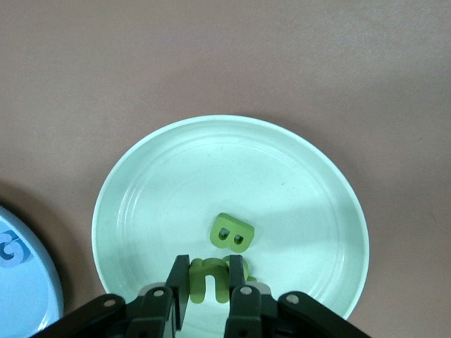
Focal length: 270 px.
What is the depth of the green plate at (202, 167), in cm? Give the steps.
True span ≈ 18.6 cm
Opposite edges: (97, 202), (365, 222)
Apparent span = sqrt((365 - 97)^2 + (222 - 202)^2) = 269 px
Distance from the camera = focal length * true span / apparent span = 270 * 18.6 / 269 = 18.7 cm
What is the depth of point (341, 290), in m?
0.197
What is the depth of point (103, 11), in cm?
19.5
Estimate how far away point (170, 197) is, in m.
0.212
